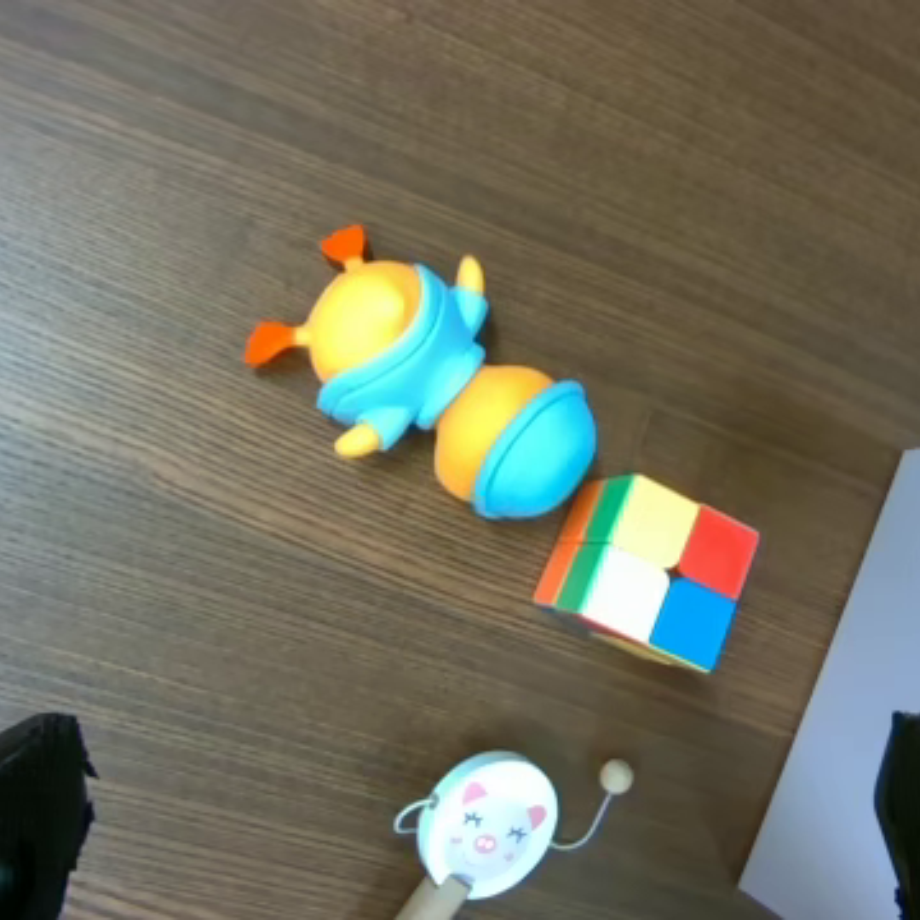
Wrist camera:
Give a pixel on a colour cube, and its distance along the optical axis in metres.
(647, 568), 0.264 metres

Where in the image do you see the little cat-faced rattle, and how far from the camera (in metres)?
(484, 824), 0.274 metres

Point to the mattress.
can't see any mattress

